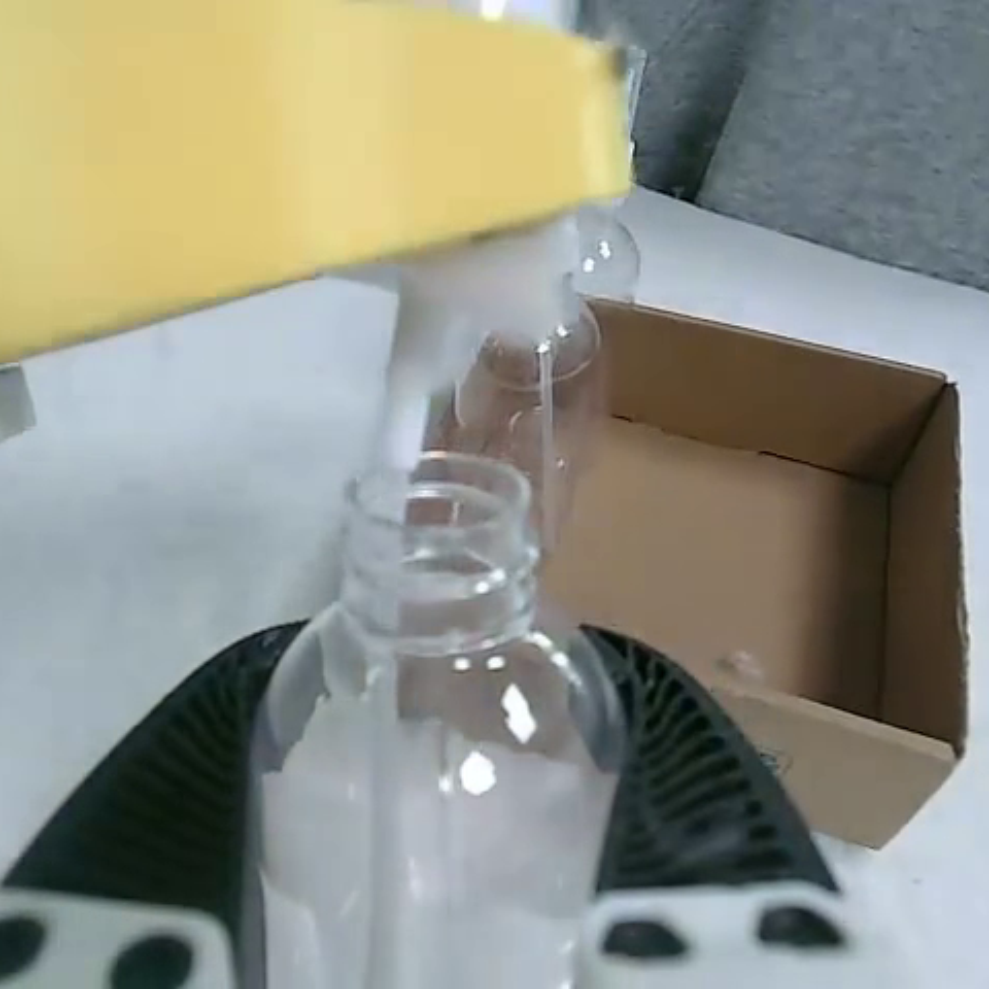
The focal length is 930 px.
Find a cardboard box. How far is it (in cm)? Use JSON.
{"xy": [765, 514], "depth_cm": 35.1}
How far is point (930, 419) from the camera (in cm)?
33.4
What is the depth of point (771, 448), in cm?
36.7
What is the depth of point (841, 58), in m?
0.42
